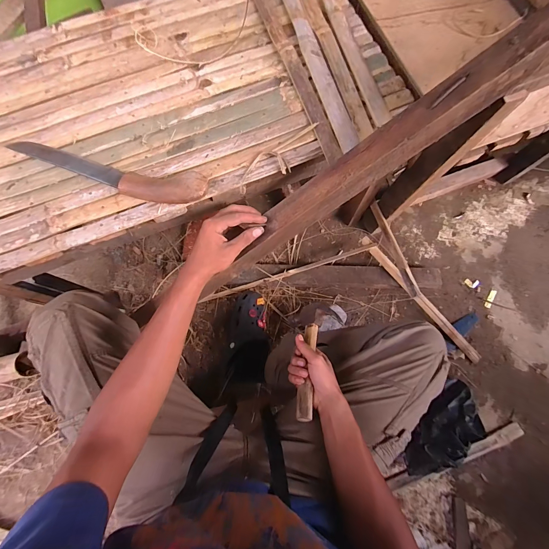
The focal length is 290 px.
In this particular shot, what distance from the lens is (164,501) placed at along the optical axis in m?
0.429

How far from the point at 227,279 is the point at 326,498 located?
380mm

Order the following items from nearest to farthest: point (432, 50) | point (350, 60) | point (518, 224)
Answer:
1. point (350, 60)
2. point (432, 50)
3. point (518, 224)

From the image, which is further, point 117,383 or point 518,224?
point 518,224

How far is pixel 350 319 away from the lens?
0.864 m

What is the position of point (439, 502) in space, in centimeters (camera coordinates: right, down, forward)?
(41.2, 57.0, 72.4)

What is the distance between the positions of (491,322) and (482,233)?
0.273m

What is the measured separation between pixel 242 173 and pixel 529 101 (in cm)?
59.8

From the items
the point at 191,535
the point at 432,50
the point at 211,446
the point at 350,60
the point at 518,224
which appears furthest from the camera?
the point at 518,224

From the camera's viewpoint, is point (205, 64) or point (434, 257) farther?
point (434, 257)

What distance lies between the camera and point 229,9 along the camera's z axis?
22.09 inches

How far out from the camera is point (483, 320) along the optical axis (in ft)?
2.717

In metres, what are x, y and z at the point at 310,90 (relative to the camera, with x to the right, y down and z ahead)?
(0.063, -0.322, 0.505)

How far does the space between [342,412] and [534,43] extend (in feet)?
1.780

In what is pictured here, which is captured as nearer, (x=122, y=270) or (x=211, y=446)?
(x=211, y=446)

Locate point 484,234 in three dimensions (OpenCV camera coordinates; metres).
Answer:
(0.647, -0.124, 0.894)

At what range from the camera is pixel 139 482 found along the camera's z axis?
435 millimetres

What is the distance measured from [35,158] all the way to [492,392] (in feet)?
3.782

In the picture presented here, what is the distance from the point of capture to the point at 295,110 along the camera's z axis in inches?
19.80

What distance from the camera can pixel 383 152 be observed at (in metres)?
0.395

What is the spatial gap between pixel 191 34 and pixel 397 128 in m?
0.443

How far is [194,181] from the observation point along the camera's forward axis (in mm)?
437

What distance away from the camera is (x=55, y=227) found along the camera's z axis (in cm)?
45.4
